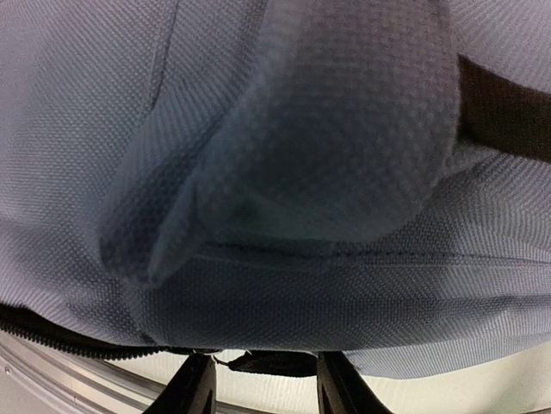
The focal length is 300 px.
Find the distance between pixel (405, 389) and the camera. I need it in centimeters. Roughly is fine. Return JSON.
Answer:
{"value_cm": 18}
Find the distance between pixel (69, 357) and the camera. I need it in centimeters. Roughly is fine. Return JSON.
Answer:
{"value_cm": 22}
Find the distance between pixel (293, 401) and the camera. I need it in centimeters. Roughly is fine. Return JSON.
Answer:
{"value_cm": 19}
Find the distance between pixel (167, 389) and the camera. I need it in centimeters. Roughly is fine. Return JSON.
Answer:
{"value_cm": 6}
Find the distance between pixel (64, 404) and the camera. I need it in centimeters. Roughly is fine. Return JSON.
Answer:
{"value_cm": 22}
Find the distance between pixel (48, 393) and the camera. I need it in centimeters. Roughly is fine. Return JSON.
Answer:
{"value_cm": 22}
